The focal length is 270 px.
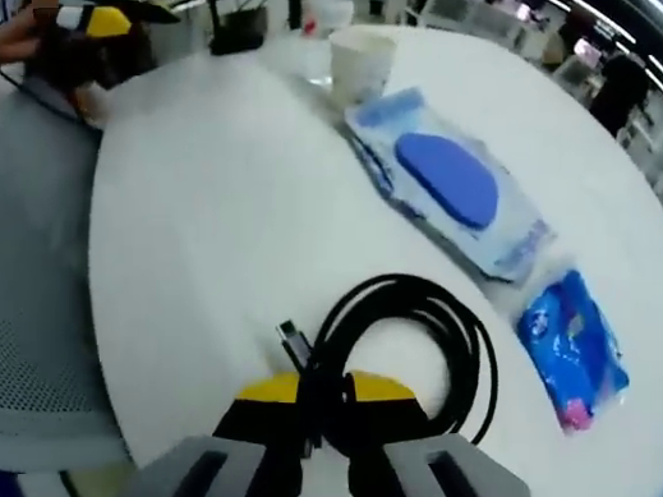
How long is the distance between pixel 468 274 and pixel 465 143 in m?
0.14

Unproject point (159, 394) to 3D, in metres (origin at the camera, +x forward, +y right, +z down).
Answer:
(0.118, -0.099, 0.085)

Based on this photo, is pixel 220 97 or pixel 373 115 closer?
pixel 373 115

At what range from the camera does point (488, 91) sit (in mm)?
347

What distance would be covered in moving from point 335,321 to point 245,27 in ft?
1.67

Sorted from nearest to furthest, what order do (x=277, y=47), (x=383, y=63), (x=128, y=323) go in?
(x=128, y=323) < (x=383, y=63) < (x=277, y=47)

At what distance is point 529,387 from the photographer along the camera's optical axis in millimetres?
129

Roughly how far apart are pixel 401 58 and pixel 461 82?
0.11 meters

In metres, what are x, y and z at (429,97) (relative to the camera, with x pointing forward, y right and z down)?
(0.296, 0.130, -0.195)

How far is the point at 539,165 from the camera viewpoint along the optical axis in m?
0.25

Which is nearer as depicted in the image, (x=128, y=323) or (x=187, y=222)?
(x=128, y=323)

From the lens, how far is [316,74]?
12.12 inches

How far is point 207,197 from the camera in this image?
19.1cm

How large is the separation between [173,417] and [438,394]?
0.500ft

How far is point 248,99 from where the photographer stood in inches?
10.59

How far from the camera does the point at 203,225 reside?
7.01 inches

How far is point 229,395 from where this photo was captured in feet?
0.41

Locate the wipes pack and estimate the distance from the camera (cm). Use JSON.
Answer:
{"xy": [451, 183], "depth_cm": 19.8}

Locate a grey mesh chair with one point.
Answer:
(10, 285)
